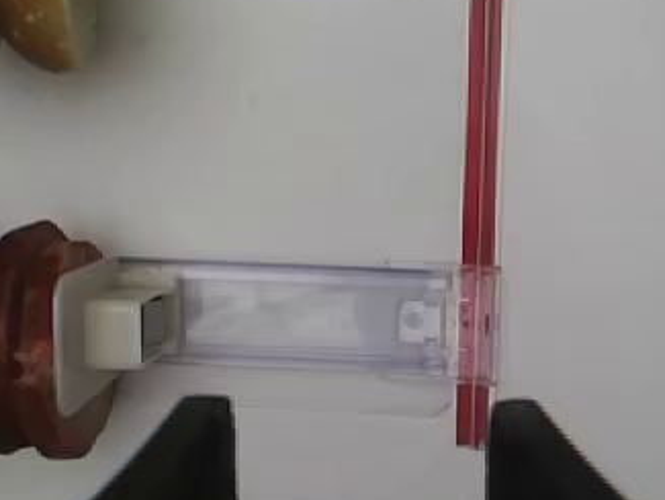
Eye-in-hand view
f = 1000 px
lens-to-spot at pixel <39, 314> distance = 26.3 centimetres
lens-to-spot at pixel <434, 246> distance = 31.5 centimetres
the spot at pixel <95, 355> depth estimate = 28.0 centimetres
depth of the spot at pixel <332, 427> = 32.4 centimetres
